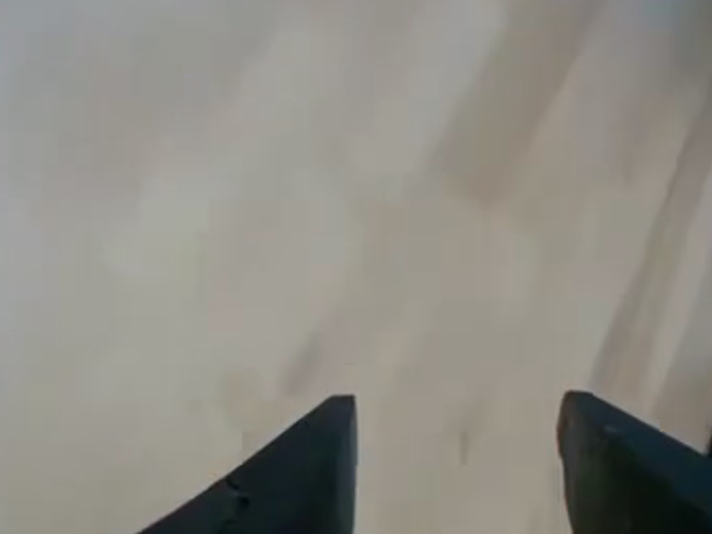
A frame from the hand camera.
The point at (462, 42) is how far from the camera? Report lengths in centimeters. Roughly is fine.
38 cm
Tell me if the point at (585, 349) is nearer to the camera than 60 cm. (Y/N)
Y
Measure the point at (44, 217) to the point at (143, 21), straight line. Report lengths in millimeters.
101 mm
